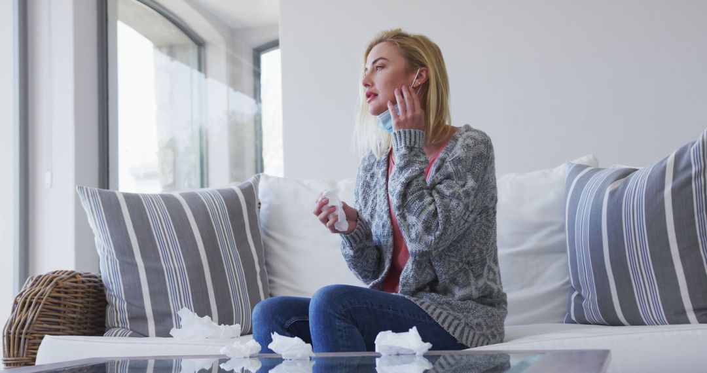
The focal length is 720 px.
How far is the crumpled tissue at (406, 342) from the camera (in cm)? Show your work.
Endpoints: (374, 344), (431, 344)
True span: about 8.5 cm
Span in the image = 431 - 374 = 57 px
Depth = focal length * true span / span in the image = 720 * 8.5 / 57 = 107.4 cm
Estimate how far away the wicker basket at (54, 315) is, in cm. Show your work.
Endpoints: (3, 326), (106, 326)
True span: about 25.8 cm
Span in the image = 106 - 3 = 103 px
Depth = focal length * true span / span in the image = 720 * 25.8 / 103 = 180.3 cm
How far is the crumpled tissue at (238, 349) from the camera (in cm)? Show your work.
Endpoints: (220, 352), (261, 346)
True span: about 6.4 cm
Span in the image = sqrt((261 - 220)^2 + (352 - 346)^2) = 41 px
Depth = focal length * true span / span in the image = 720 * 6.4 / 41 = 112.4 cm
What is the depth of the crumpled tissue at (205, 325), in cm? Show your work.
Endpoints: (177, 313), (241, 333)
True span: about 14.1 cm
Span in the image = sqrt((241 - 177)^2 + (333 - 313)^2) = 67 px
Depth = focal length * true span / span in the image = 720 * 14.1 / 67 = 151.5 cm
